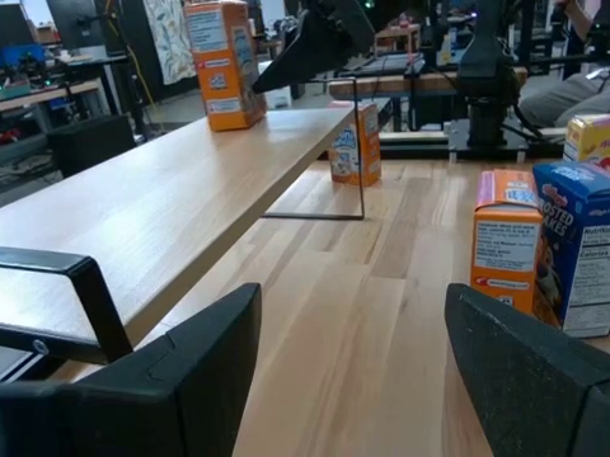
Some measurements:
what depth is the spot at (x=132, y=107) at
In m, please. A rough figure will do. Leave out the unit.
3.94
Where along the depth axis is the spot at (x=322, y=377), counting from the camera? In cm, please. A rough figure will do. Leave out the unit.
32
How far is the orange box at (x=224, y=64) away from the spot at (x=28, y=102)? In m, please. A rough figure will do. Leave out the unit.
3.35
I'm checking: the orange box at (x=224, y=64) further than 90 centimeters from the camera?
no
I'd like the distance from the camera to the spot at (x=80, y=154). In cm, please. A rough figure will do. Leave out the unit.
305
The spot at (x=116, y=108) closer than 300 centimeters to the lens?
no
